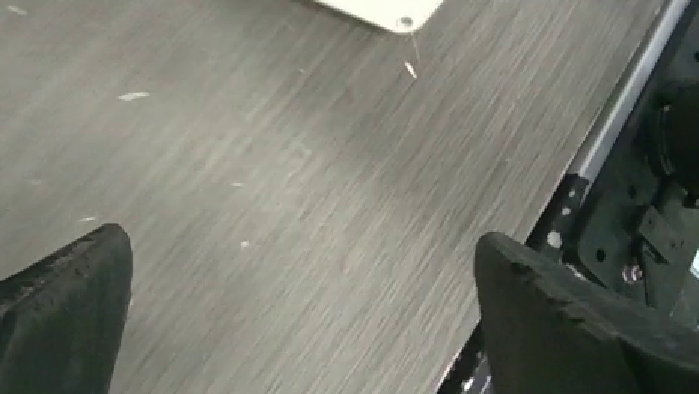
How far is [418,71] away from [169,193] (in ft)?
0.415

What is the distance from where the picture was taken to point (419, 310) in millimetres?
285

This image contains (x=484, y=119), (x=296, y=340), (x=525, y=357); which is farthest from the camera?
(x=484, y=119)

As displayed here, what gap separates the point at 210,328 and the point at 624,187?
0.219 meters

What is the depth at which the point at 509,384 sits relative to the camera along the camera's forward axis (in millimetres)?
126

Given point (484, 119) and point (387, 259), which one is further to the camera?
point (484, 119)

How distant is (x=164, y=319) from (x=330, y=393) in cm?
7.3

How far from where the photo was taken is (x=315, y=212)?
0.267 meters

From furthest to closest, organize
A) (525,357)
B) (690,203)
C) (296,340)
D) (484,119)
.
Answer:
(690,203)
(484,119)
(296,340)
(525,357)

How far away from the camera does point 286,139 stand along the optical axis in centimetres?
26.5

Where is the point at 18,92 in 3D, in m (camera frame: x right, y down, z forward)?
(-0.116, -0.037, 0.220)

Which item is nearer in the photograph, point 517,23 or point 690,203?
point 517,23

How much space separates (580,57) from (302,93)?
162 mm

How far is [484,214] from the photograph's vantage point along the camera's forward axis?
306mm

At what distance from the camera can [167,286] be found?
0.781ft

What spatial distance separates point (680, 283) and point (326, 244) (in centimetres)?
19.9

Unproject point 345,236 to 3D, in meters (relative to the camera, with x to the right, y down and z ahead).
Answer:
(-0.002, 0.016, 0.273)

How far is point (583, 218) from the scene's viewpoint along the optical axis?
12.84 inches

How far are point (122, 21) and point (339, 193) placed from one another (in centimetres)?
11.0

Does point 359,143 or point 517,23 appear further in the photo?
point 517,23

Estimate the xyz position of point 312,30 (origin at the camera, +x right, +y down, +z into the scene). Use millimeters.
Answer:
(-16, -71, 275)

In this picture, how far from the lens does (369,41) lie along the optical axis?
0.942 feet

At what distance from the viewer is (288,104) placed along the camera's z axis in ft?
0.875
